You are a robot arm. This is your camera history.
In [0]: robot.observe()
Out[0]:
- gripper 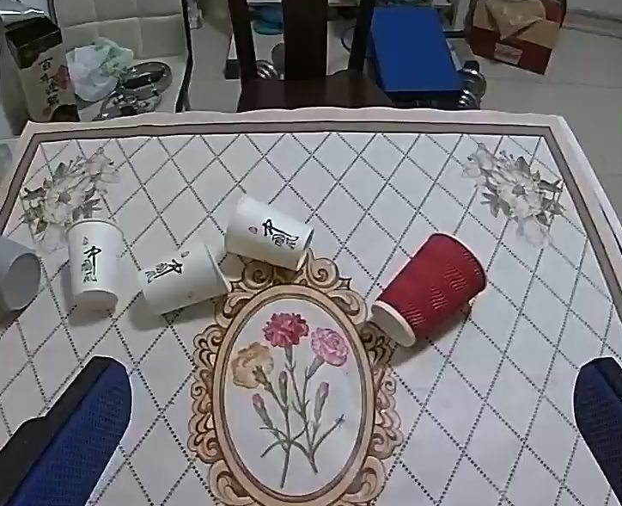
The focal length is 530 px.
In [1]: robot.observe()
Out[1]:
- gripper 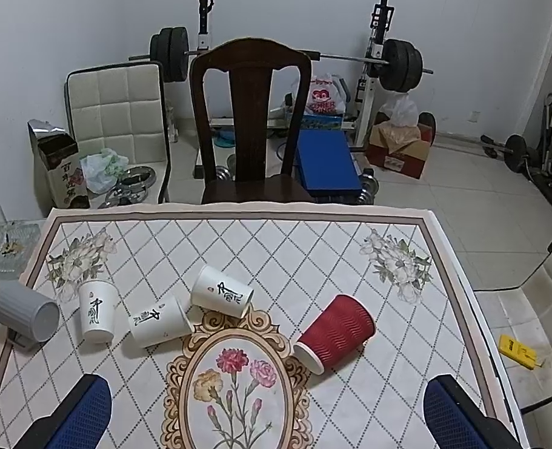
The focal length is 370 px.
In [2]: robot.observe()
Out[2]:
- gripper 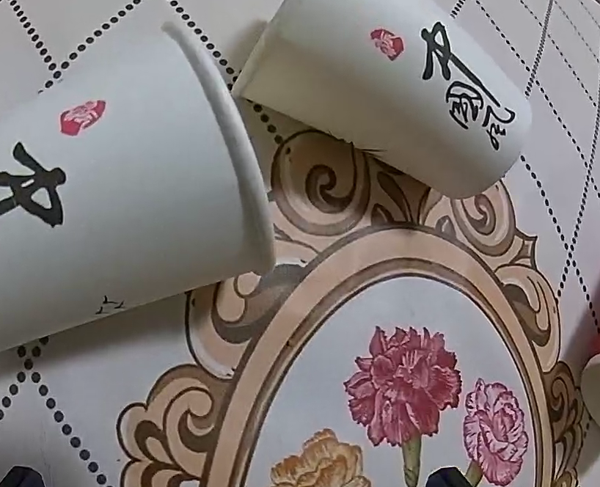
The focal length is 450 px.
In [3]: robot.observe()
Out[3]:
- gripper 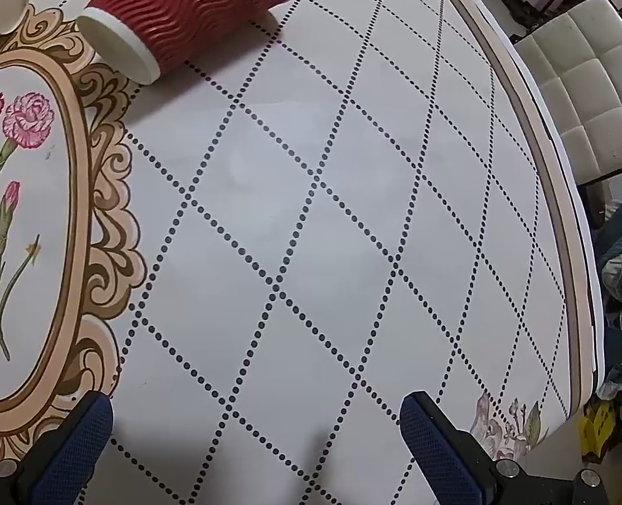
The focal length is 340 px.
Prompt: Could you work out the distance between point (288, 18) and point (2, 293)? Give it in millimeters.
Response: 251 mm

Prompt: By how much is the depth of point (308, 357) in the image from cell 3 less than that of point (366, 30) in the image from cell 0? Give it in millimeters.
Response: 1179 mm

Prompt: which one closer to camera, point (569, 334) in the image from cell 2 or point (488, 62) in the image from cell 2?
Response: point (488, 62) in the image from cell 2

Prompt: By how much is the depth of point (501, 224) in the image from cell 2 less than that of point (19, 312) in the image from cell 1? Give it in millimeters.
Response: 301 mm

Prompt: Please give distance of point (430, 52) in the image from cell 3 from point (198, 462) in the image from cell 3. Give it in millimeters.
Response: 321 mm

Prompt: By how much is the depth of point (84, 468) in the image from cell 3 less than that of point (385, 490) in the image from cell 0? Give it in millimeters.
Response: 411 mm

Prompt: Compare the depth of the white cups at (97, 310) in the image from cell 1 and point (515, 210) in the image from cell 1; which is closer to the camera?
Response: the white cups at (97, 310) in the image from cell 1

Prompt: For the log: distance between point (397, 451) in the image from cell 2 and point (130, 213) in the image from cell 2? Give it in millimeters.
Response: 127 mm

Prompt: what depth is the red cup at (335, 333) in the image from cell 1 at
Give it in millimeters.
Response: 522 mm

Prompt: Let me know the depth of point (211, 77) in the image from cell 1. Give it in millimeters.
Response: 2272 mm

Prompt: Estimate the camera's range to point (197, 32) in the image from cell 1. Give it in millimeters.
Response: 2033 mm

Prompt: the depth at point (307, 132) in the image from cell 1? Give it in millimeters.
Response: 2016 mm

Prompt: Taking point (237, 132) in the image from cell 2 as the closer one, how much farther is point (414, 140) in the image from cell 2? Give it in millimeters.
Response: 54 mm

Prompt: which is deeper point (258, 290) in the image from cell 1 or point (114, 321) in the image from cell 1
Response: point (258, 290) in the image from cell 1

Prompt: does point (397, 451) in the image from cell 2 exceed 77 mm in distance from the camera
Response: yep

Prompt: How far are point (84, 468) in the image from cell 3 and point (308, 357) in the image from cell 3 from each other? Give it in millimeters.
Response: 116 mm

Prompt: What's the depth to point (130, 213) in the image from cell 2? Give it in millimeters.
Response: 84 mm

